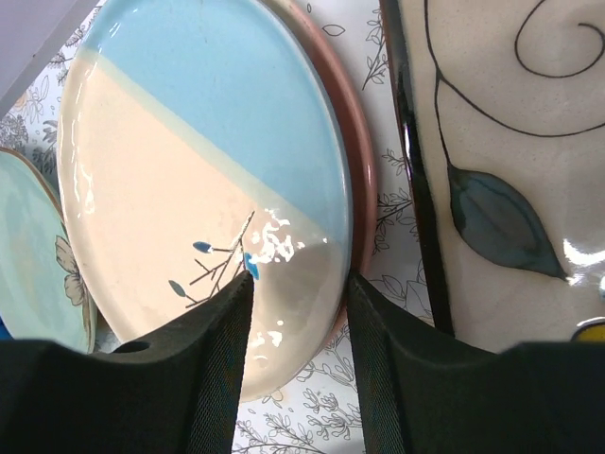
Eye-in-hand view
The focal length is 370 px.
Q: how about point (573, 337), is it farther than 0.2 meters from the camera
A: no
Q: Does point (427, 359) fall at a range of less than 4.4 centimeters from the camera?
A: no
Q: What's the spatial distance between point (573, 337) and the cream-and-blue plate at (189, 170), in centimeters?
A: around 17.0 centimeters
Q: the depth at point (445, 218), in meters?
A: around 0.111 meters
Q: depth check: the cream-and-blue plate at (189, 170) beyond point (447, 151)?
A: yes
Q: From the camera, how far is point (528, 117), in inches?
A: around 4.0 inches
